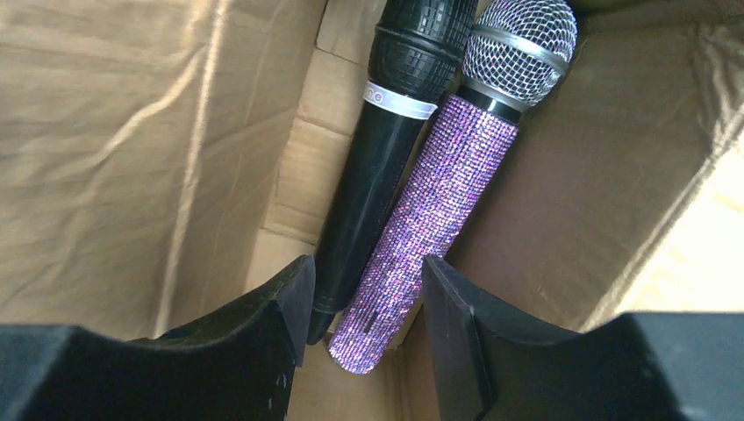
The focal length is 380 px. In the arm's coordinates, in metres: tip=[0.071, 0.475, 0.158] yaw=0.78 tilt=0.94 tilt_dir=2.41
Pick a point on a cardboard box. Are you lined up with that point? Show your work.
Cardboard box: at (182, 104)
Where the gripper would land if lowered straight down: (366, 252)
Gap right in the image ≈ -0.043 m
Gap up in the image ≈ 0.046 m
Image right, in the arm's axes = (cos(yaw), sin(yaw)) = (cos(0.78), sin(0.78)) = (0.711, 0.703)
Image up, in the arm's axes = (-sin(yaw), cos(yaw)) = (-0.703, 0.711)
Move = gap right × image right + gap up × image up = -0.043 × (0.711, 0.703) + 0.046 × (-0.703, 0.711) = (-0.063, 0.002) m
Goal = tip + move = (0.071, 0.475) + (-0.063, 0.002) = (0.008, 0.477) m
Distance to move = √((-0.063)² + 0.002²) = 0.063 m
Lined up (within 0.02 m)? 0.063 ≥ 0.02, so no
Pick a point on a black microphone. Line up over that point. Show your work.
Black microphone: at (422, 31)
Where the gripper would land if lowered straight down: (366, 252)
Gap right in the image ≈ 0.029 m
Gap up in the image ≈ 0.095 m
Image right, in the arm's axes = (cos(yaw), sin(yaw)) = (cos(0.78), sin(0.78)) = (0.711, 0.703)
Image up, in the arm's axes = (-sin(yaw), cos(yaw)) = (-0.703, 0.711)
Move = gap right × image right + gap up × image up = 0.029 × (0.711, 0.703) + 0.095 × (-0.703, 0.711) = (-0.046, 0.088) m
Goal = tip + move = (0.071, 0.475) + (-0.046, 0.088) = (0.025, 0.563) m
Distance to move = √((-0.046)² + 0.088²) = 0.099 m
Already lined up (within 0.02 m)? 0.099 ≥ 0.02, so no
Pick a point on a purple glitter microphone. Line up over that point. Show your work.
Purple glitter microphone: at (523, 37)
Where the gripper would land if lowered straight down: (366, 252)
Gap right in the image ≈ 0.071 m
Gap up in the image ≈ 0.093 m
Image right, in the arm's axes = (cos(yaw), sin(yaw)) = (cos(0.78), sin(0.78)) = (0.711, 0.703)
Image up, in the arm's axes = (-sin(yaw), cos(yaw)) = (-0.703, 0.711)
Move = gap right × image right + gap up × image up = 0.071 × (0.711, 0.703) + 0.093 × (-0.703, 0.711) = (-0.015, 0.116) m
Goal = tip + move = (0.071, 0.475) + (-0.015, 0.116) = (0.056, 0.591) m
Distance to move = √((-0.015)² + 0.116²) = 0.117 m
Already lined up (within 0.02 m)? 0.117 ≥ 0.02, so no
